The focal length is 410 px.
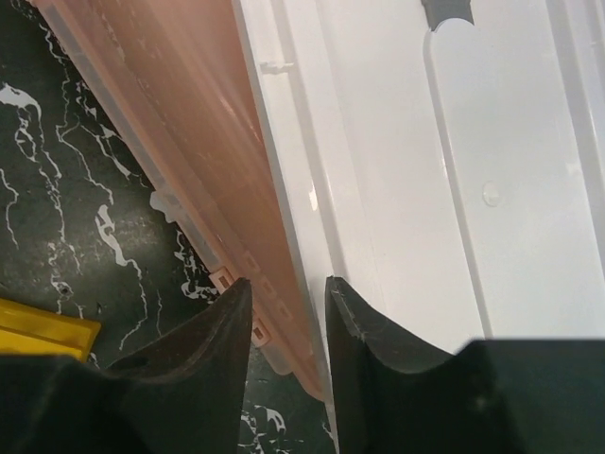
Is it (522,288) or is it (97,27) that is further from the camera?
(97,27)

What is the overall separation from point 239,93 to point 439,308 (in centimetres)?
12.5

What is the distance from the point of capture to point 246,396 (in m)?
0.367

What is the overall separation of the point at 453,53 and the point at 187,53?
0.399ft

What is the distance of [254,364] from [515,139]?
0.281 m

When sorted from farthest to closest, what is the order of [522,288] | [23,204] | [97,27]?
[23,204]
[97,27]
[522,288]

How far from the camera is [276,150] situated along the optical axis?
0.496 feet

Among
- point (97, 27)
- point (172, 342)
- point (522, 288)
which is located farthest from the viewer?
point (97, 27)

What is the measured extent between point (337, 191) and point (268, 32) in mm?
64

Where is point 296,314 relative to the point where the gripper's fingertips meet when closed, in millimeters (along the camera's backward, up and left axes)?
(-93, -33, -7)

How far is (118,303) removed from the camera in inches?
13.02

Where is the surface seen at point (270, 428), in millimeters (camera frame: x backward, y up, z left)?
(-374, -186, 29)

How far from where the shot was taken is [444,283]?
0.605 feet

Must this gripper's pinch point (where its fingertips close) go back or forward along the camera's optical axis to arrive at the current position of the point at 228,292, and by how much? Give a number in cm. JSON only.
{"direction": "back", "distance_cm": 2.5}

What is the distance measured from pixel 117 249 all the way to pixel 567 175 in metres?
0.318

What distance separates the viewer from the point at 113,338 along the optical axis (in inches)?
12.90

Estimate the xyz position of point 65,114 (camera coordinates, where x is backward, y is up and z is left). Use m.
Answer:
(-0.325, 0.090, 0.191)

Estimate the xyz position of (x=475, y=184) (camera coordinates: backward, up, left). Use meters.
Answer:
(-0.194, 0.020, -0.082)

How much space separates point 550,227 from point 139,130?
0.764ft

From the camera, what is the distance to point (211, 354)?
0.077 meters

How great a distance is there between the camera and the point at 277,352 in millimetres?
263

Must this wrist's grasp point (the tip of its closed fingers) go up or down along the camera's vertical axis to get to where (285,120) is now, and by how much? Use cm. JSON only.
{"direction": "up", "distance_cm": 5.9}

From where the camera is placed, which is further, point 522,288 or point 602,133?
point 602,133

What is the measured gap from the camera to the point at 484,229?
194 millimetres

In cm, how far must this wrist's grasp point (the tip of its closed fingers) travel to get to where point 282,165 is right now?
4.2

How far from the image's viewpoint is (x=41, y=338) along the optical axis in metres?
0.233
